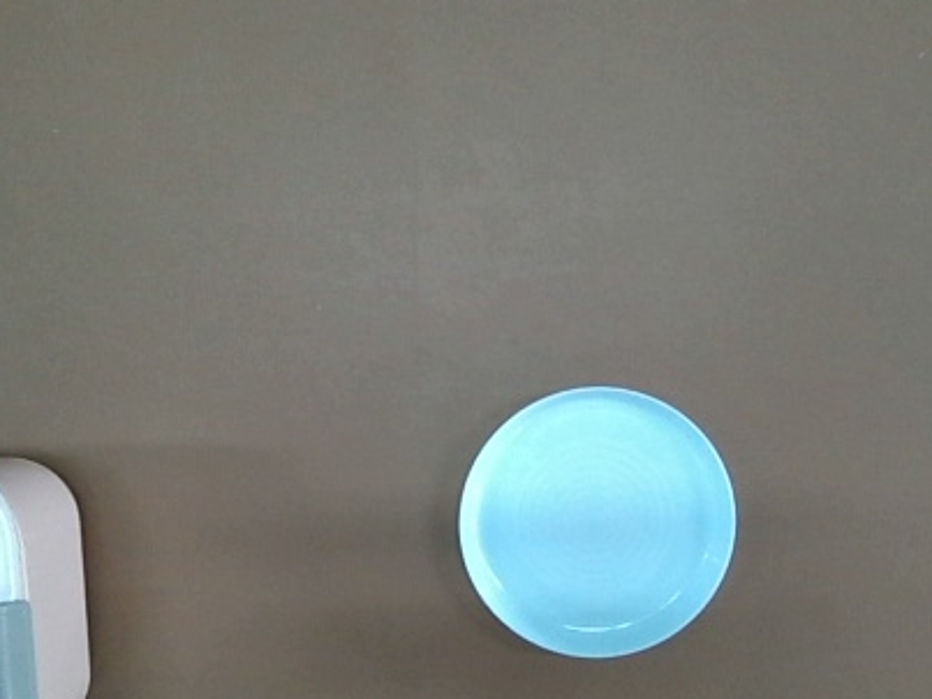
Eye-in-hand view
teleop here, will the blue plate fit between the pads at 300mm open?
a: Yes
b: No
a
